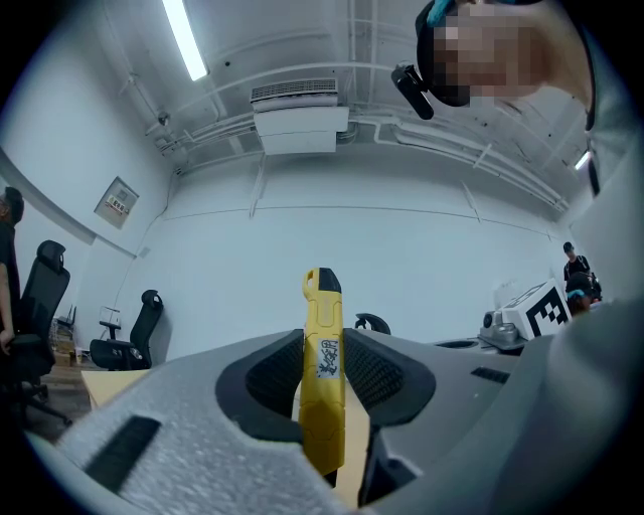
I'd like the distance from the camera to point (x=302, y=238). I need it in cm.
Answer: Roughly 134.7 cm.
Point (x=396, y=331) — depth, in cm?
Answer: The camera is 97.3 cm from point (x=396, y=331).
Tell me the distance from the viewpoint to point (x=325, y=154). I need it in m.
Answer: It's about 1.881 m away.
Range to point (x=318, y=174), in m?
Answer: Depth: 1.702 m.
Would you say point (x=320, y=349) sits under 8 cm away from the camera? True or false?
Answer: False
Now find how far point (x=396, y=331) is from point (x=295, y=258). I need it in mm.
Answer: Best guess: 987 mm.
